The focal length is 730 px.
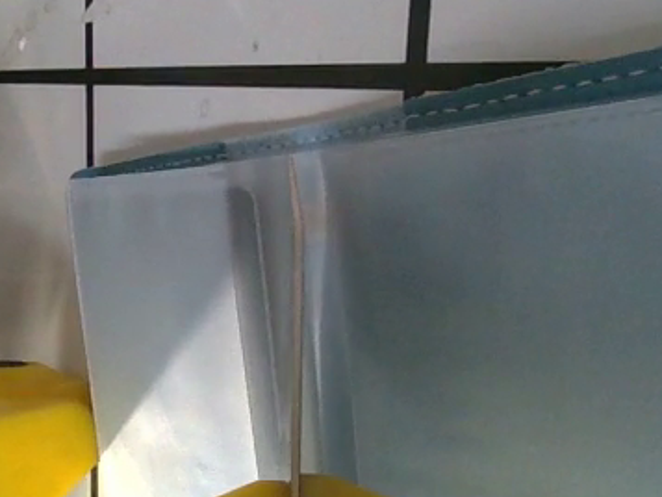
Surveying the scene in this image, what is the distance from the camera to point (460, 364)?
0.100 meters

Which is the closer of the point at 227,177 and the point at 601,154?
the point at 601,154

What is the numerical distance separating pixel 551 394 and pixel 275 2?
8.0 centimetres

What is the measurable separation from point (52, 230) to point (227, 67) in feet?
0.291

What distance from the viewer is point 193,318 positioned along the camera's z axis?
0.135 meters

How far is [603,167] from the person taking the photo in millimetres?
83

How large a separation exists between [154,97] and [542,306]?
0.329 feet

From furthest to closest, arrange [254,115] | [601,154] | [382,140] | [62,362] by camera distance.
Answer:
[62,362]
[254,115]
[382,140]
[601,154]

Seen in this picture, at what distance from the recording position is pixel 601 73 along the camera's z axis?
0.290ft

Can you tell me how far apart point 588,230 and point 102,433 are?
0.119m

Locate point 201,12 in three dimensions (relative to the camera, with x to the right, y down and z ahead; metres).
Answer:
(-0.026, -0.046, 0.142)

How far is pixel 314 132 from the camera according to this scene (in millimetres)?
123

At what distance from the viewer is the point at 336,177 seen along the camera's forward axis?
0.372 feet

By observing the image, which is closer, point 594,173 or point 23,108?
point 594,173

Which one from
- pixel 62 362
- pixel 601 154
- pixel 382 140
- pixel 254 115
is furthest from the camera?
pixel 62 362

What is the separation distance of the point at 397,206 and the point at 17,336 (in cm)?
16.4

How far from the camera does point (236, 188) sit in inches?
4.93

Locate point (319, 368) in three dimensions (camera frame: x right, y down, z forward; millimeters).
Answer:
(-2, 19, 120)

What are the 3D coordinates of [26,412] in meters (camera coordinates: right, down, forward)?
(-0.067, 0.036, 0.157)

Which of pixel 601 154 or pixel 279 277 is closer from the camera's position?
pixel 601 154

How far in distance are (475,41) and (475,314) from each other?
0.037m

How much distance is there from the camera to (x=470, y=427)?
0.101m

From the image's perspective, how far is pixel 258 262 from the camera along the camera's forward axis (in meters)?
0.125
